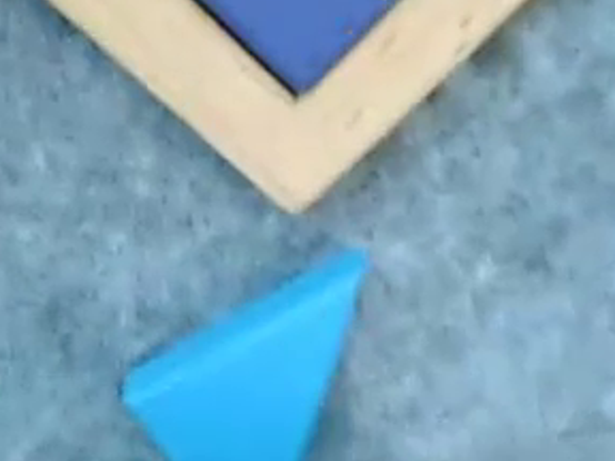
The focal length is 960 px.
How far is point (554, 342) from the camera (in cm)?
12.7
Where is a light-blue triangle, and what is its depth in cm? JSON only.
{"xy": [227, 400], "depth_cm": 12.1}
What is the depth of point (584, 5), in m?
0.106
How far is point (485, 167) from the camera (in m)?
0.115
